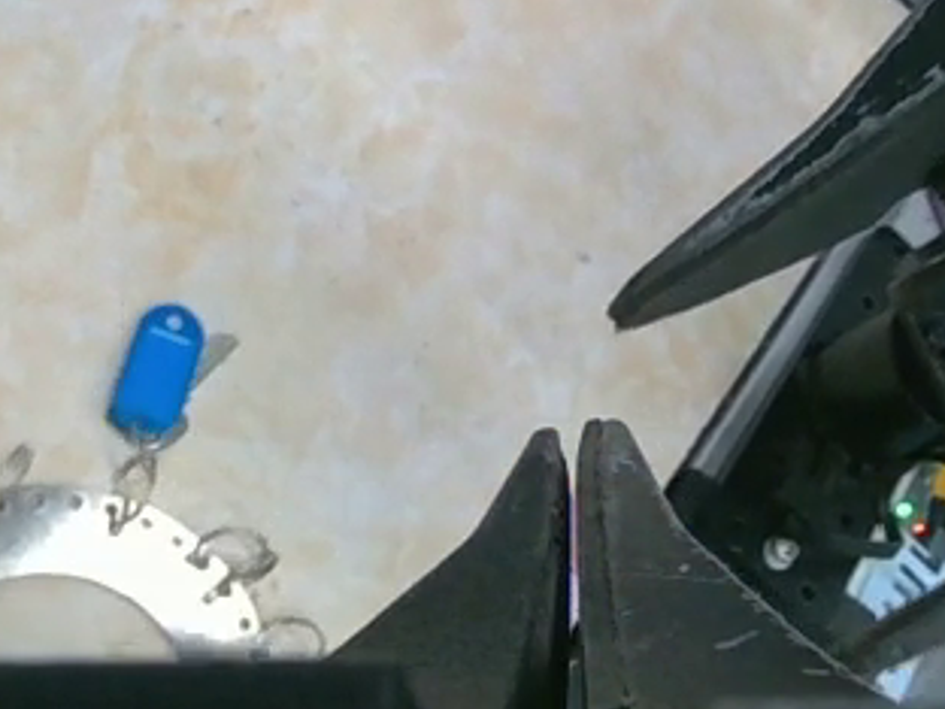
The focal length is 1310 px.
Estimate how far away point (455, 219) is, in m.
0.52
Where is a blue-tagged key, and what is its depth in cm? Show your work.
Position in the image: (162, 359)
Edge pixels: (134, 440), (183, 306)
Span in the image = √((183 - 134)² + (440 - 306)²) = 143 px
True span ≈ 4.7 cm
Distance = focal length × true span / span in the image = 1310 × 4.7 / 143 = 43.1 cm
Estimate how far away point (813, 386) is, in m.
0.55
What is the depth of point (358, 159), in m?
0.51
